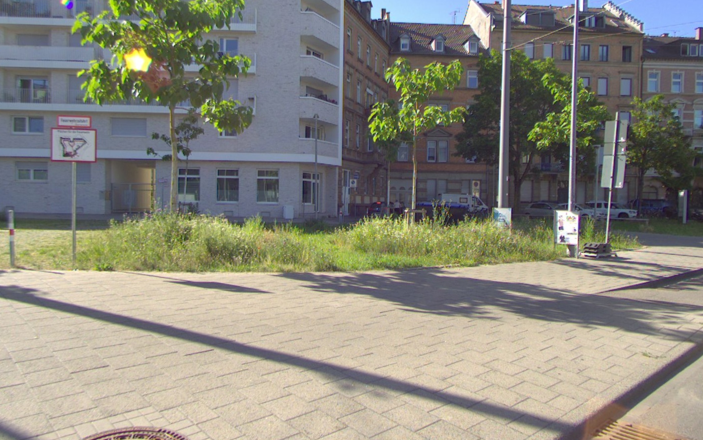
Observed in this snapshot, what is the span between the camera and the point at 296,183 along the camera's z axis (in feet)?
113

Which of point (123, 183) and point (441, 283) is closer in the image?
point (441, 283)

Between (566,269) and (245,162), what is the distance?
26.5m

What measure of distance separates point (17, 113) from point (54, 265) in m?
30.4

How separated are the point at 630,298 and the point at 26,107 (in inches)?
1420

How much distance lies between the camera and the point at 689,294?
905 centimetres

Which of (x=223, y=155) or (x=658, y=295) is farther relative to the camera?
(x=223, y=155)

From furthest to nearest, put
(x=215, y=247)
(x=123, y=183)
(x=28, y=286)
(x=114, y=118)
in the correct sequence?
(x=123, y=183), (x=114, y=118), (x=215, y=247), (x=28, y=286)

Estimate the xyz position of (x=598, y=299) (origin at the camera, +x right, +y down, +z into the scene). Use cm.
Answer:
(375, 115, 781)

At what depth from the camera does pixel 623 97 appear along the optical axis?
52.3 m

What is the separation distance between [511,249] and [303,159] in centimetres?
2264

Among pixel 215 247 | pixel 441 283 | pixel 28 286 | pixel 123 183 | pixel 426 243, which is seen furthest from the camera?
pixel 123 183

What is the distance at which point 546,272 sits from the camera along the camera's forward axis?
1047 centimetres

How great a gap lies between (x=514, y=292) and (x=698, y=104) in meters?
57.5

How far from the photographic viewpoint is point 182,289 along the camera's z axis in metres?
6.84

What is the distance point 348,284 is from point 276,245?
245 cm

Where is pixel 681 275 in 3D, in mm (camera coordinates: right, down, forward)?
(7398, 1202, 11629)

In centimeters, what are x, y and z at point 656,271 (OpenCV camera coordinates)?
(675, 110, 1145)

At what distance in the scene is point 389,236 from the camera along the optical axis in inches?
502

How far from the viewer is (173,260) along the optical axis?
9.03m

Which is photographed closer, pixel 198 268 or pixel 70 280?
pixel 70 280

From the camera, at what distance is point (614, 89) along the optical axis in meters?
52.1

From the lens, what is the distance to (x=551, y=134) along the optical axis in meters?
20.8
